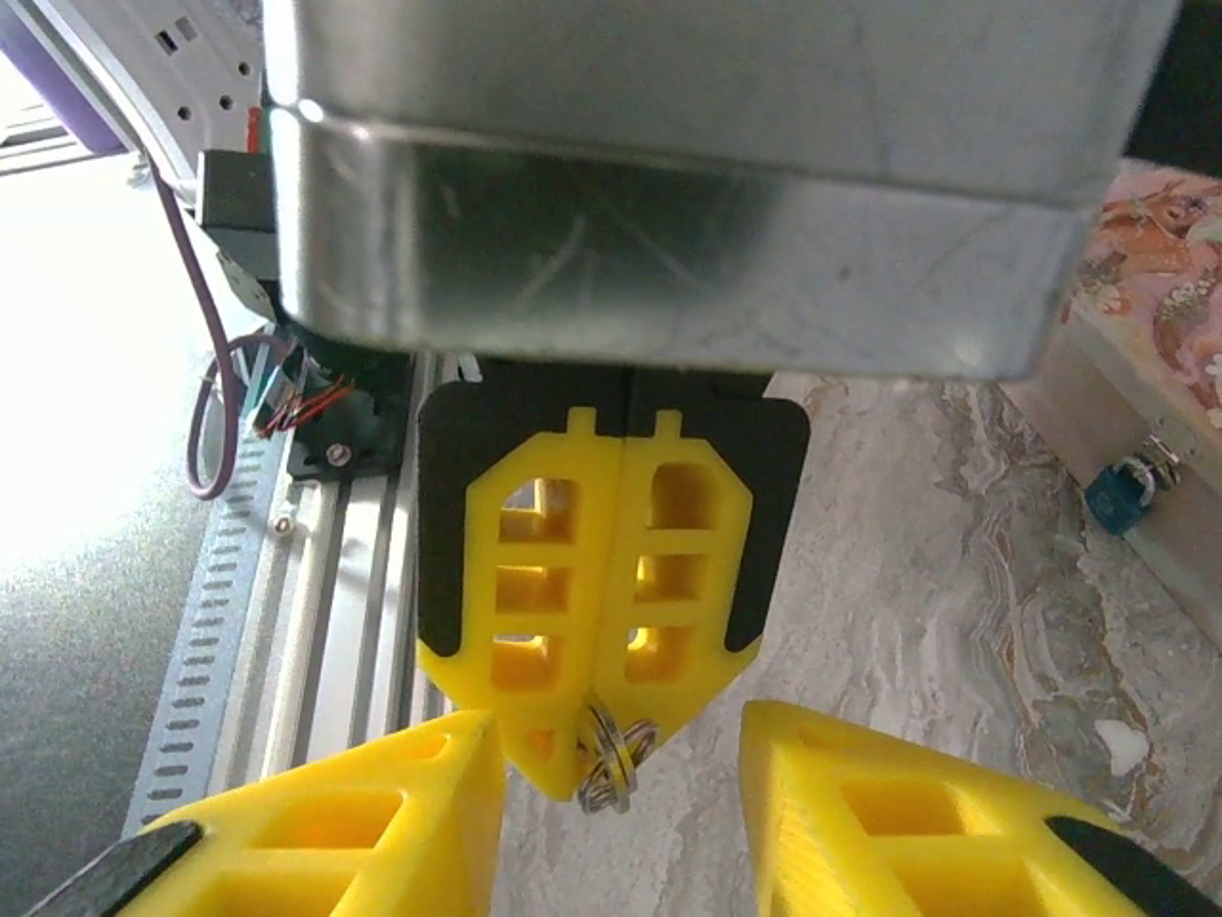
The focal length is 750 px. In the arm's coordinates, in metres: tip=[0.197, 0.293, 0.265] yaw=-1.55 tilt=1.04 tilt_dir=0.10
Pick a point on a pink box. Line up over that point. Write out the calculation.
Pink box: at (1154, 285)
Going straight down, the gripper lands at: (640, 775)
Error right in the image ≈ 0.213 m
Error up in the image ≈ 0.212 m
Image right, in the arm's axes = (cos(yaw), sin(yaw)) = (cos(-1.55), sin(-1.55)) = (0.021, -1.000)
Image up, in the arm's axes = (-sin(yaw), cos(yaw)) = (1.000, 0.021)
Move = error right · image right + error up · image up = 0.213 · (0.021, -1.000) + 0.212 · (1.000, 0.021) = (0.216, -0.209) m
New position = tip + move = (0.197, 0.293) + (0.216, -0.209) = (0.413, 0.084) m
Length of the move = √(0.216² + (-0.209)²) = 0.301 m
Lined up to begin with (within 0.02 m)? 0.301 ≥ 0.02, so no
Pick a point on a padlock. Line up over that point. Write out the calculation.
Padlock: at (1127, 490)
Going straight down, the gripper lands at: (640, 775)
Error right in the image ≈ 0.194 m
Error up in the image ≈ 0.140 m
Image right, in the arm's axes = (cos(yaw), sin(yaw)) = (cos(-1.55), sin(-1.55)) = (0.021, -1.000)
Image up, in the arm's axes = (-sin(yaw), cos(yaw)) = (1.000, 0.021)
Move = error right · image right + error up · image up = 0.194 · (0.021, -1.000) + 0.140 · (1.000, 0.021) = (0.144, -0.191) m
New position = tip + move = (0.197, 0.293) + (0.144, -0.191) = (0.341, 0.102) m
Length of the move = √(0.144² + (-0.191)²) = 0.239 m
Lined up to begin with (within 0.02 m)? 0.239 ≥ 0.02, so no
